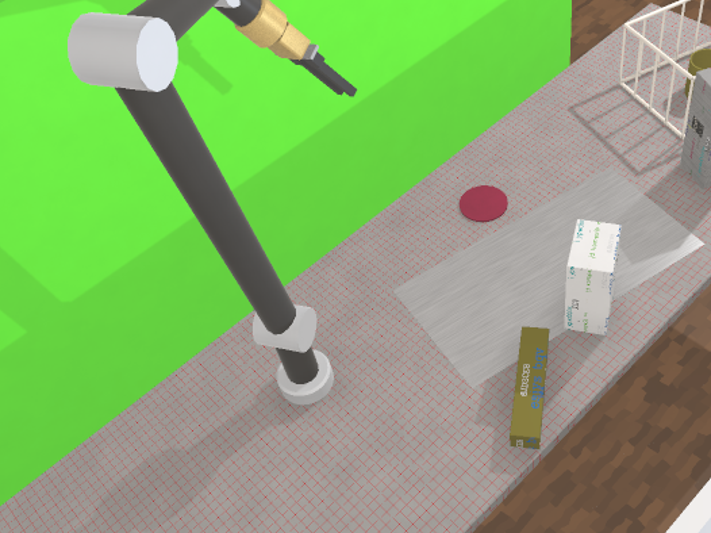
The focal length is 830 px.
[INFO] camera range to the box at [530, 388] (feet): 4.0
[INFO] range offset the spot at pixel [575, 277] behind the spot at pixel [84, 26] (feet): 1.5
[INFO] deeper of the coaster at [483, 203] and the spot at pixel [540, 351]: coaster at [483, 203]
